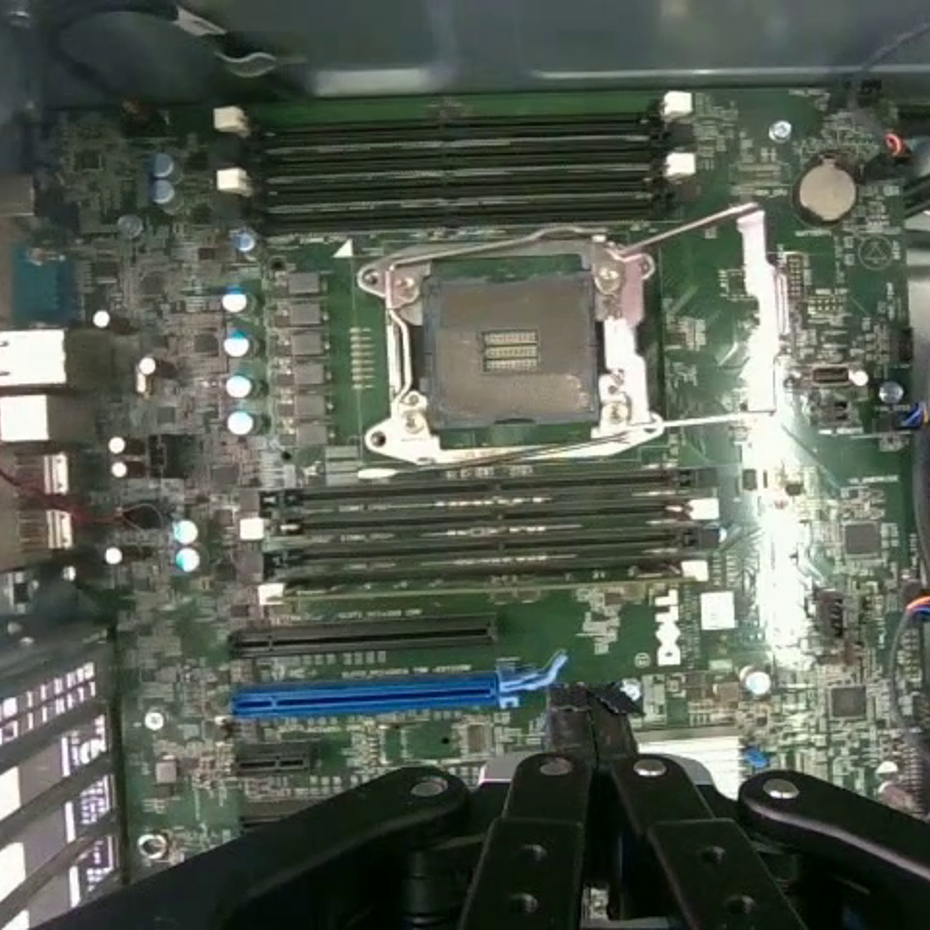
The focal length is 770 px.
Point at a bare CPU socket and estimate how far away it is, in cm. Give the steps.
Pixel: (506, 353)
Edge pixels: (426, 353), (596, 346)
Apparent size = √((596 − 426)² + (353 − 346)²) = 170 px
True size ≈ 5.9 cm
Depth = focal length × true size ÷ apparent size = 770 × 5.9 ÷ 170 = 26.7 cm
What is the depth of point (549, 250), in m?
0.264
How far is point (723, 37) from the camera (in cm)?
24.0
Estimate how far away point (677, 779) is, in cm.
10.4
